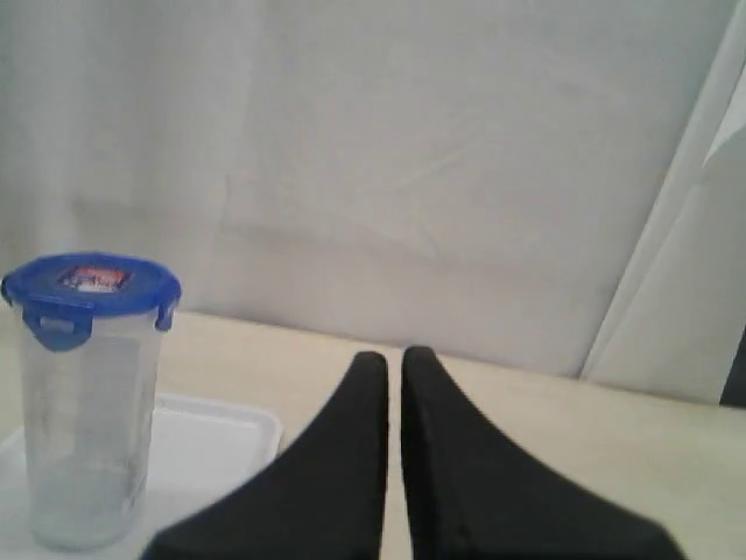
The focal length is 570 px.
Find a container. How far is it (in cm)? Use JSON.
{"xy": [94, 312], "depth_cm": 30.7}
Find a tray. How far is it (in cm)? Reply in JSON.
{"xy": [211, 443], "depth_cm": 49.7}
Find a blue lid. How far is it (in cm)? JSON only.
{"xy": [74, 288], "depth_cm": 32.3}
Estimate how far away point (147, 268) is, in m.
0.372
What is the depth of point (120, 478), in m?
0.367
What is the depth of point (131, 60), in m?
0.667
